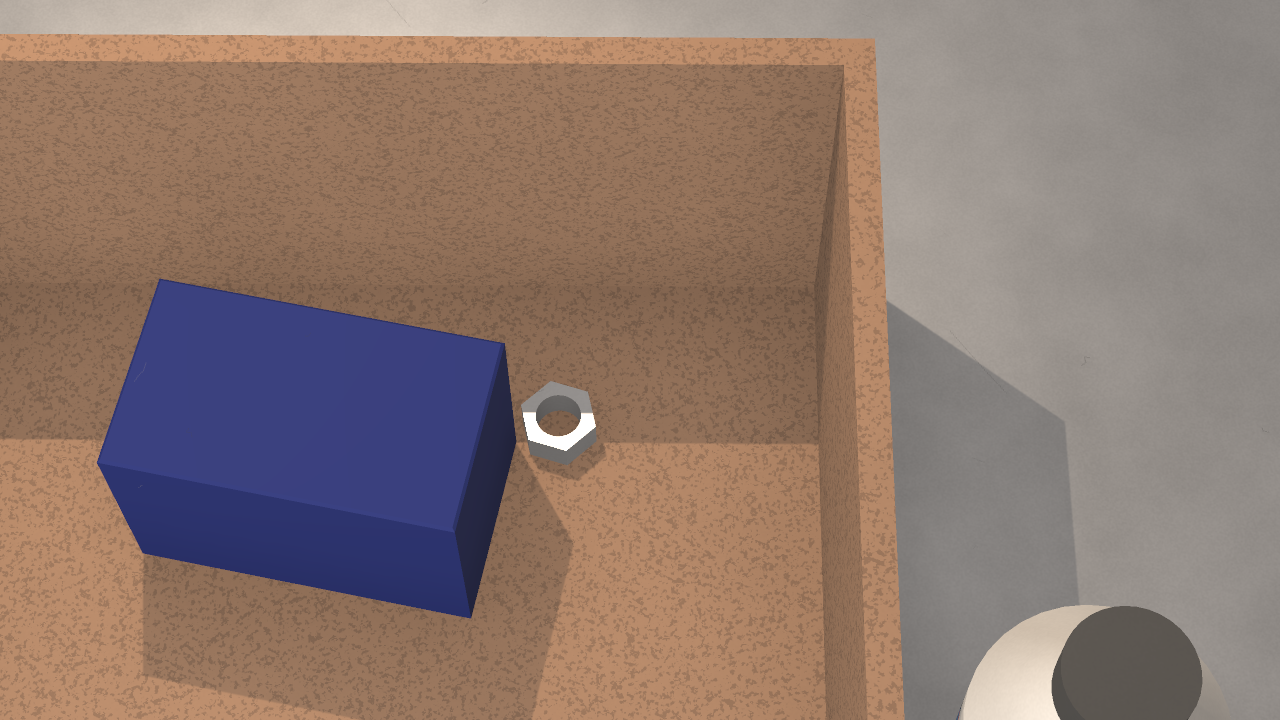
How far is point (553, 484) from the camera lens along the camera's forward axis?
66.9 centimetres

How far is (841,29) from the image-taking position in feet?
2.431

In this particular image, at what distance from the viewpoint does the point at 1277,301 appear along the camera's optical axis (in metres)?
0.698

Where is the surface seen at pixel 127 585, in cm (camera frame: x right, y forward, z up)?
(-14.2, 65.6, -6.2)

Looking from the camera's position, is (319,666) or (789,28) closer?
(319,666)

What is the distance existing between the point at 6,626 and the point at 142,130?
0.468 feet

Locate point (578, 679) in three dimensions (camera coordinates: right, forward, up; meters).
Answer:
(-0.017, 0.643, -0.087)

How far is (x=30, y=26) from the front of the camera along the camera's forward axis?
2.435ft

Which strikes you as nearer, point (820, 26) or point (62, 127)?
point (62, 127)

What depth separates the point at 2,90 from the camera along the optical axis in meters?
0.606

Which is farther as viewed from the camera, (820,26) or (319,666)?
(820,26)

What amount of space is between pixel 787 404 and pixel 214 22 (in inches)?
8.68

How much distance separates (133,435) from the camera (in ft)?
1.989

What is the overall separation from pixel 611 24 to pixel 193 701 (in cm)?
24.8

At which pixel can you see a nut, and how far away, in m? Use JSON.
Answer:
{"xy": [559, 402], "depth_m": 0.674}

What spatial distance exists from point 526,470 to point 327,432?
0.081m

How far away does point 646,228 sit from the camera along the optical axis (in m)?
0.666

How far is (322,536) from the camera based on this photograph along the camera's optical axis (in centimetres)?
61.7
